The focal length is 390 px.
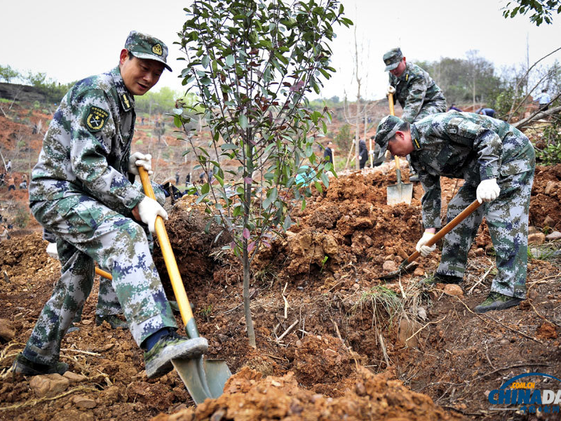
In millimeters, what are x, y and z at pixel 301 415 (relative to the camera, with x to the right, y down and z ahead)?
(74, 706, 1333)

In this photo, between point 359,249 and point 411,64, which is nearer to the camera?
point 359,249

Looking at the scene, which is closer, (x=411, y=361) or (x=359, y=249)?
(x=411, y=361)

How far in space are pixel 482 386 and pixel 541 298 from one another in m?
1.11

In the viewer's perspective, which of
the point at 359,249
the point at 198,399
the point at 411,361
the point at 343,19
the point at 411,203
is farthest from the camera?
the point at 411,203

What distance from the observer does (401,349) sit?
296 centimetres

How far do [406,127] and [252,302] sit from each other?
1.98m

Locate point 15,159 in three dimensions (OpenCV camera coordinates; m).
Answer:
(-12.43, -2.39, 18.34)

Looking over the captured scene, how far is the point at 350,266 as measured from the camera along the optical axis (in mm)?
3860

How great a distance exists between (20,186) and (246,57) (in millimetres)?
23530

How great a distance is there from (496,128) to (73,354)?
3.66 m

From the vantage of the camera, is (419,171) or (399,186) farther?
(399,186)

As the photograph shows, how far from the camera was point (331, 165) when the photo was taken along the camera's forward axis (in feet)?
7.68

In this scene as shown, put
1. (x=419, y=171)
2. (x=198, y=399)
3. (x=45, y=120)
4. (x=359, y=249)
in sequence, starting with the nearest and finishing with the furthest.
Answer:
(x=198, y=399)
(x=419, y=171)
(x=359, y=249)
(x=45, y=120)

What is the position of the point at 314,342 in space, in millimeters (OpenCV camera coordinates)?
(232, 894, 2630)

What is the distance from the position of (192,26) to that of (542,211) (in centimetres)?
432

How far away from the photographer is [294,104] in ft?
7.80

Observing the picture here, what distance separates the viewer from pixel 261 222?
9.14ft

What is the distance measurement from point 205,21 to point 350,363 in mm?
2325

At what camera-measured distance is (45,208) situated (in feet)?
7.17

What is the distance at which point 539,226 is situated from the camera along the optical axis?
4447mm

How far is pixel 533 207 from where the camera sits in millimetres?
4522

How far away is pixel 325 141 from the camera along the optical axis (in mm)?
25562
